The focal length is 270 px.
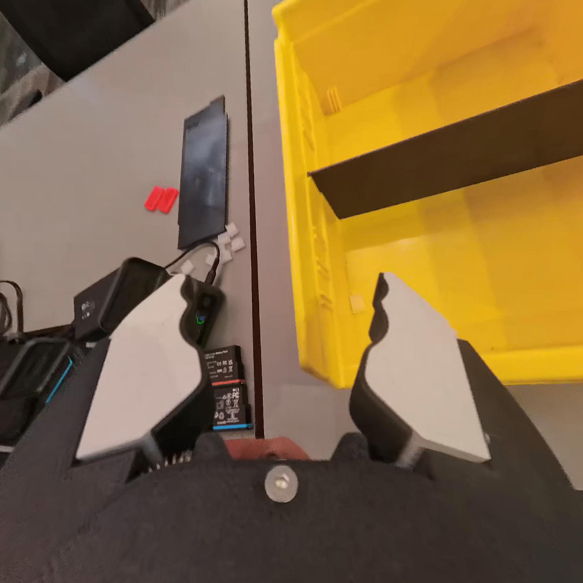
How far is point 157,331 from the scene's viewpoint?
0.286ft

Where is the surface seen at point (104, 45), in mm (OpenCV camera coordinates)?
(-502, -660, 727)

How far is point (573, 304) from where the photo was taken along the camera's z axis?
0.18 meters

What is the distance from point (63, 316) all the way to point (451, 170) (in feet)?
1.75

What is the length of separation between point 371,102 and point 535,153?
0.16 metres

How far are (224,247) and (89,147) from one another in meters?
0.41

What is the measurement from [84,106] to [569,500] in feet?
2.64

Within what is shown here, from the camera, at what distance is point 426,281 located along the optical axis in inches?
8.70

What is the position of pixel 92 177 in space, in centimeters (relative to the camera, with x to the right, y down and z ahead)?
(-35.6, -20.3, 47.9)

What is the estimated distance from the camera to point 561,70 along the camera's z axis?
21.7 centimetres

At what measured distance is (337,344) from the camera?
0.19 meters

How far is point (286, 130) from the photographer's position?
18.8cm

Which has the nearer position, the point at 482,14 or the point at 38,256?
the point at 482,14

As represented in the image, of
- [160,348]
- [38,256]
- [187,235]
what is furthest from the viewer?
[38,256]

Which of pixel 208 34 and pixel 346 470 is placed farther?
pixel 208 34

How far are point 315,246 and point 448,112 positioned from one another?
0.623ft

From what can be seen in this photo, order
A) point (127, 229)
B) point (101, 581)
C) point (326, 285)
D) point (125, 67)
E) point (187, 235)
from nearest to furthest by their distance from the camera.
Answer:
point (101, 581) < point (326, 285) < point (187, 235) < point (127, 229) < point (125, 67)

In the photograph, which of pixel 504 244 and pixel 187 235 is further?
pixel 187 235

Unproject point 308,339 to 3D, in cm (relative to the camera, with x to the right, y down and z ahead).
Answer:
(0.9, 2.6, 14.8)

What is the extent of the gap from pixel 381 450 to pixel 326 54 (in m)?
0.31

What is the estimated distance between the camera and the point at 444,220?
22.7 cm

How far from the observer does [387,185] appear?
0.713 feet

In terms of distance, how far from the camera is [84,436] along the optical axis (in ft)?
0.19
